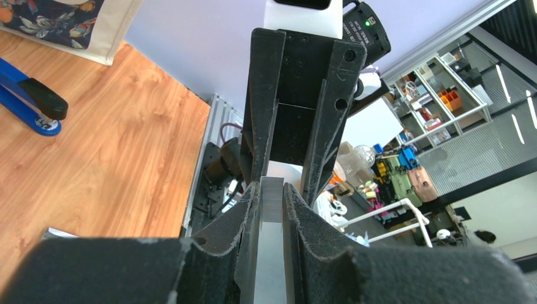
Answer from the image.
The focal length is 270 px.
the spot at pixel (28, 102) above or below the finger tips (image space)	above
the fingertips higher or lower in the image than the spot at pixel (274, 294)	higher
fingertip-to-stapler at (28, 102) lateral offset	left: 35 centimeters
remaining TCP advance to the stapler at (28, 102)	22 centimeters
